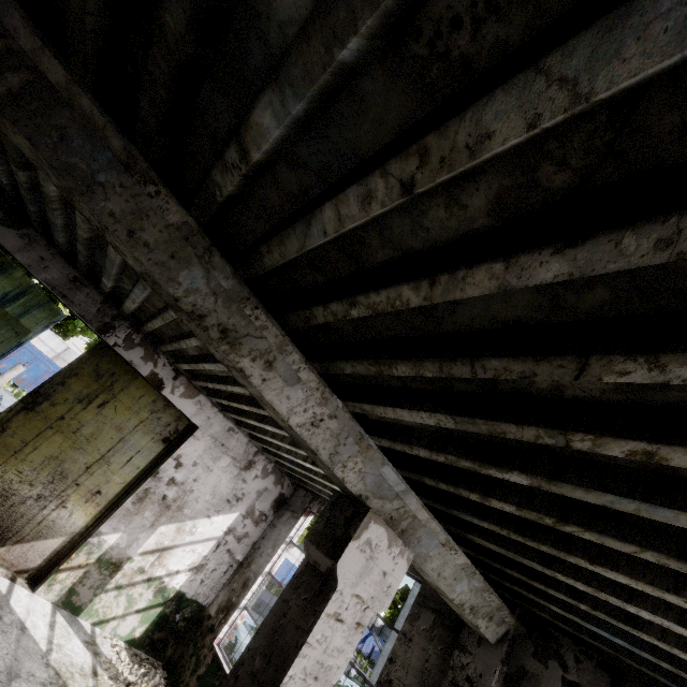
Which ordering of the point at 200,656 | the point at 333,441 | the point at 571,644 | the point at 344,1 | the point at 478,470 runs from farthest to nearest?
the point at 200,656
the point at 571,644
the point at 333,441
the point at 478,470
the point at 344,1

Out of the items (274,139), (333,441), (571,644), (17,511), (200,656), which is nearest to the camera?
(274,139)

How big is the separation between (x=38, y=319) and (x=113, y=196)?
832 centimetres

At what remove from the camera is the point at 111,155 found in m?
2.07

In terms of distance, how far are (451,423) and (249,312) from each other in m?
1.65

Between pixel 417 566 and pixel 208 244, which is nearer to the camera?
pixel 208 244

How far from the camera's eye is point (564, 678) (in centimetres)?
400

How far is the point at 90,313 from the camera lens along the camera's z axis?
23.0 ft

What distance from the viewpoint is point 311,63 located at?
1.26 m

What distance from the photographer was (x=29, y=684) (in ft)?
15.3

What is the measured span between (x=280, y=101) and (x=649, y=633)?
4.64m

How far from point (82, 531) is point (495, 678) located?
7680mm

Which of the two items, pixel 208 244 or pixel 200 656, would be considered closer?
pixel 208 244

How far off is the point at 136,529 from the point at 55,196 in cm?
653

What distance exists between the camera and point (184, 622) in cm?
774

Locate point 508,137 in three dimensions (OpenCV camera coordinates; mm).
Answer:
(507, -632, 1057)

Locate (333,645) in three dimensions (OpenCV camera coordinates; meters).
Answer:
(-0.08, 2.46, 2.80)

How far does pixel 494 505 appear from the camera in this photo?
2.89 m

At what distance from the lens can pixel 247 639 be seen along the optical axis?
44.1 ft

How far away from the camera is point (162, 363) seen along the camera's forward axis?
7.75 meters

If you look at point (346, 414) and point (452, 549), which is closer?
point (346, 414)

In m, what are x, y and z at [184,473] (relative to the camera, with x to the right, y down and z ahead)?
(-3.66, 3.00, 7.89)

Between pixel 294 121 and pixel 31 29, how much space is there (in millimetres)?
1597
